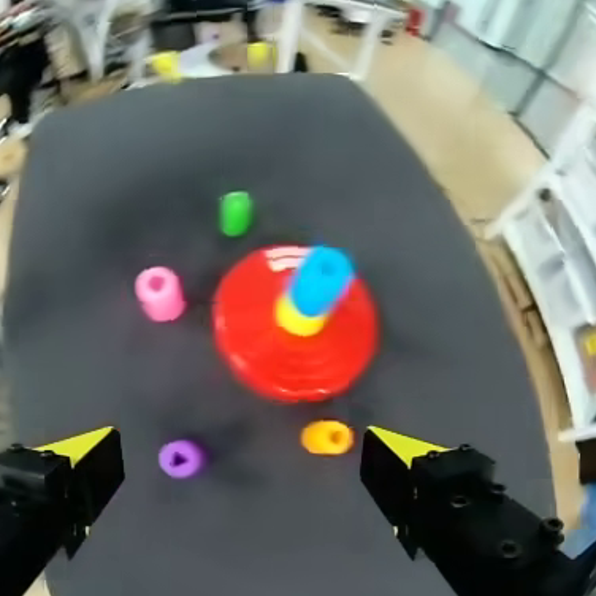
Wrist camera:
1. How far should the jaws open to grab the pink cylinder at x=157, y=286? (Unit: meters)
0.041 meters
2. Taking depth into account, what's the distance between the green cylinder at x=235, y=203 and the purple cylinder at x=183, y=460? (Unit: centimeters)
26.6 centimeters
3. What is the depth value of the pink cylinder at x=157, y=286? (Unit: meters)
0.316 meters
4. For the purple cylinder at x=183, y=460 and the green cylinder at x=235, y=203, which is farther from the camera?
the green cylinder
